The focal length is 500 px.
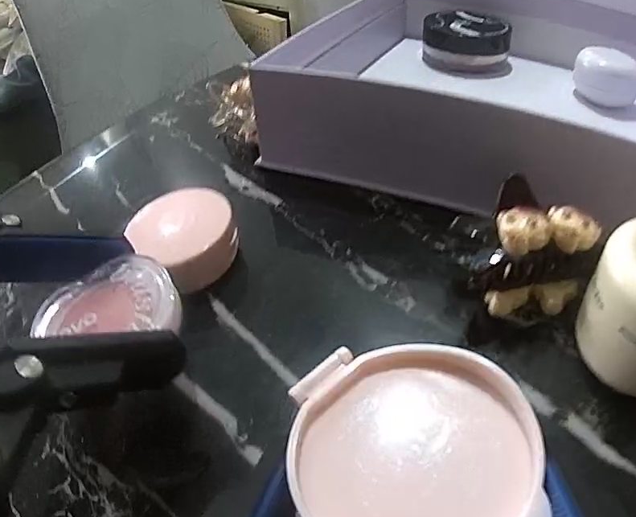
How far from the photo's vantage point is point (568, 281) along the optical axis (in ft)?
0.55

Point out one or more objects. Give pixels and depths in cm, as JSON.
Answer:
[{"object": "pale pink round case", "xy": [415, 472], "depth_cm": 9.8}, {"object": "blush compact", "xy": [108, 306], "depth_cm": 14.9}]

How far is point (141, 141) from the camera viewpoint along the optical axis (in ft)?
1.02

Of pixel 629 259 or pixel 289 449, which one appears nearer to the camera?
pixel 289 449

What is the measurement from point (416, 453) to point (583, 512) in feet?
0.13

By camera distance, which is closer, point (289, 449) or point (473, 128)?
point (289, 449)

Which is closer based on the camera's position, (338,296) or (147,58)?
(338,296)

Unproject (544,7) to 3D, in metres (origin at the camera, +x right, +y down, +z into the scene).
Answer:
(0.163, -0.201, 0.319)

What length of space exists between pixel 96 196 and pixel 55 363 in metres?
0.19

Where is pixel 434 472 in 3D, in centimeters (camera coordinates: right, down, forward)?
(2.4, 4.6, 9.8)

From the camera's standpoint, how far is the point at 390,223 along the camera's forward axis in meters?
0.22

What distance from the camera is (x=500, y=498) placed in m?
0.09

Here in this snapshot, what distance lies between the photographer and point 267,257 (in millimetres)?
215

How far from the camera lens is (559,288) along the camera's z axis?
0.554 feet

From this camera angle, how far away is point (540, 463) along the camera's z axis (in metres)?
0.09

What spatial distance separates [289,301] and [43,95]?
848 mm

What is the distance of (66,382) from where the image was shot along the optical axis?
0.11 metres

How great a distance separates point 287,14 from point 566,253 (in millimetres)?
938
